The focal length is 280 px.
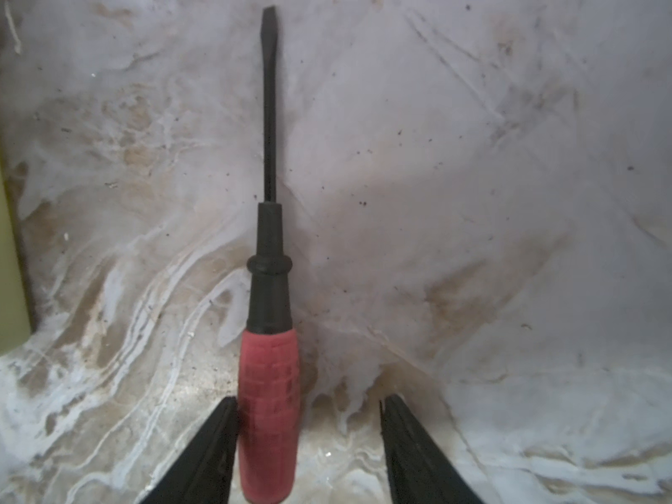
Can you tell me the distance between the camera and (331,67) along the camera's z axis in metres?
0.104

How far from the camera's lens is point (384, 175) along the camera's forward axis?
10.8 centimetres

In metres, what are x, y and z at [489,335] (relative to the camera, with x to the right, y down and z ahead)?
(0.058, 0.030, 0.114)

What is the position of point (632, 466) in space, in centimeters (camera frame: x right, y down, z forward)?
(11.4, 7.8, 12.1)

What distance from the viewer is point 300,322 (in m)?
0.111

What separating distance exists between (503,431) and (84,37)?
0.707 feet

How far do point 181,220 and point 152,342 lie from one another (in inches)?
1.90

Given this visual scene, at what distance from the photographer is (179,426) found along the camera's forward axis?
0.367 ft

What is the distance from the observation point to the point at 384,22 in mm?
103

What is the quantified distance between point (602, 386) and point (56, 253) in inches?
8.63

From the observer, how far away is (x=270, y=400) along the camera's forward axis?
0.091 metres

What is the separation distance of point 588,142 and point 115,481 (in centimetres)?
22.5

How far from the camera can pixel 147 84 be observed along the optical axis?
0.330 feet

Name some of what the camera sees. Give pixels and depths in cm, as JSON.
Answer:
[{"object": "screwdriver", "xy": [270, 305], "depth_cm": 9.5}]

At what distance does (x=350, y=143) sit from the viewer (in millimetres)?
106
